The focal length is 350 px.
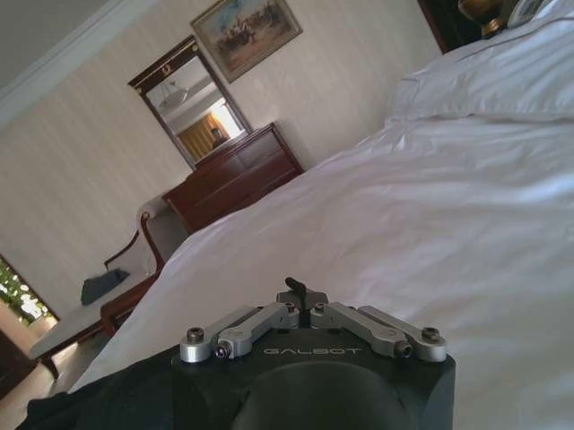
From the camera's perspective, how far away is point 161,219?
10.108 ft

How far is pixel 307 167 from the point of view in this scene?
11.077ft

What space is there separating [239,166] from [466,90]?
2.34 m

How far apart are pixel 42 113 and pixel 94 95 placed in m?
0.55

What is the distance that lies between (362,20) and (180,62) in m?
1.63

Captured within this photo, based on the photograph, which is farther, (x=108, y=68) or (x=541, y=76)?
(x=108, y=68)

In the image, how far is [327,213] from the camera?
761 millimetres

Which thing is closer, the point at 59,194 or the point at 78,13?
the point at 78,13

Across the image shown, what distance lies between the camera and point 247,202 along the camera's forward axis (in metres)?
3.04

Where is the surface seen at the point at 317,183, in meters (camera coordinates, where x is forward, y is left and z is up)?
(1.153, -0.111, 0.115)

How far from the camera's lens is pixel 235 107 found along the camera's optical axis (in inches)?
126.55

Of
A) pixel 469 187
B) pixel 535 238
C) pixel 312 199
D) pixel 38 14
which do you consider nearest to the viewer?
pixel 535 238

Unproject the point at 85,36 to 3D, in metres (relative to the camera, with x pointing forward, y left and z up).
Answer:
(3.095, 1.749, 1.618)

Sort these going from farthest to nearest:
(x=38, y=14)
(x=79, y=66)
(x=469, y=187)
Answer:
(x=79, y=66) → (x=38, y=14) → (x=469, y=187)

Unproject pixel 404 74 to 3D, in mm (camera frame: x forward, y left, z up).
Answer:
(3094, -1066, 1270)

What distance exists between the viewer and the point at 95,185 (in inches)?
137.86

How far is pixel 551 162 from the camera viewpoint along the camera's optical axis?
17.19 inches

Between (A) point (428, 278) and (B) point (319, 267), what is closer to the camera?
(A) point (428, 278)

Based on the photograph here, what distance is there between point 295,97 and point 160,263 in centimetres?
188.7

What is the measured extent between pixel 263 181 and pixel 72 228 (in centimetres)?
216.8

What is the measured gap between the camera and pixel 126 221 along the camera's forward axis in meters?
3.60

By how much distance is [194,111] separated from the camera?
10.632ft

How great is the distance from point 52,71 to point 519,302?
3.95 metres
